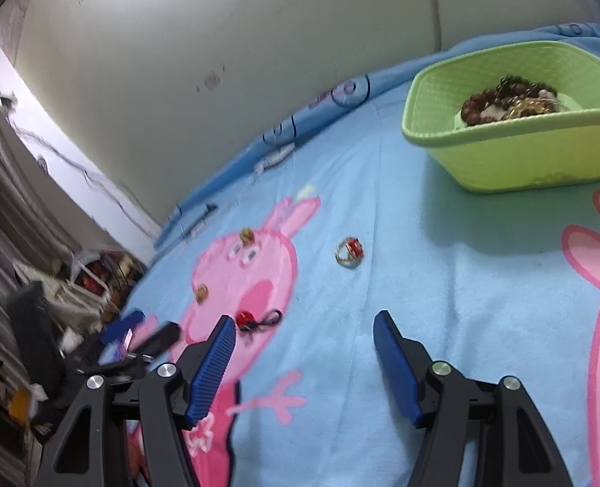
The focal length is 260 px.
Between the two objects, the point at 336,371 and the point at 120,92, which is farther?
the point at 120,92

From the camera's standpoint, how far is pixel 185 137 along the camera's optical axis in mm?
521

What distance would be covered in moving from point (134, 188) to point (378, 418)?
2.856 ft

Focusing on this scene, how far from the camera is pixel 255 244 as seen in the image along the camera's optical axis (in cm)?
27.7

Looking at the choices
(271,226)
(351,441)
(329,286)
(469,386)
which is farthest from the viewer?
(271,226)

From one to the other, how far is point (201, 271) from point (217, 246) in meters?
0.04

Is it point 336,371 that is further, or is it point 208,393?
point 336,371

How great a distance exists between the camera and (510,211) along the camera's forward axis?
0.350ft

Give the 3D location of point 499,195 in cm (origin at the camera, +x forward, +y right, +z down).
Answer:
(11.8, 11.7, -3.0)

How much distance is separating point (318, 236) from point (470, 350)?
0.15m

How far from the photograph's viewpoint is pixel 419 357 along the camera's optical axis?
0.08 m

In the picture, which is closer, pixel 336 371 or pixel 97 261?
pixel 336 371

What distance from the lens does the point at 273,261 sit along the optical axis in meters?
0.23

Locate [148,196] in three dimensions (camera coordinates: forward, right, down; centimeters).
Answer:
(70.9, -47.4, -15.2)

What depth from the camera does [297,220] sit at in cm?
25.2

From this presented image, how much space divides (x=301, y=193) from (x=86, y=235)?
3.023ft

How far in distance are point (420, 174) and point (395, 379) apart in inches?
6.00

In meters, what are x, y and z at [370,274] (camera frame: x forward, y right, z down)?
(0.149, 0.041, 0.018)

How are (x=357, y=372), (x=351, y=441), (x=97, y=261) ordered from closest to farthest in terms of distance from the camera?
(x=351, y=441)
(x=357, y=372)
(x=97, y=261)

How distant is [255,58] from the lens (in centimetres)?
36.2

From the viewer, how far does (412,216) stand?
157 millimetres

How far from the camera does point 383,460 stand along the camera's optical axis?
0.07 metres

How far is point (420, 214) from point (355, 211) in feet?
0.19
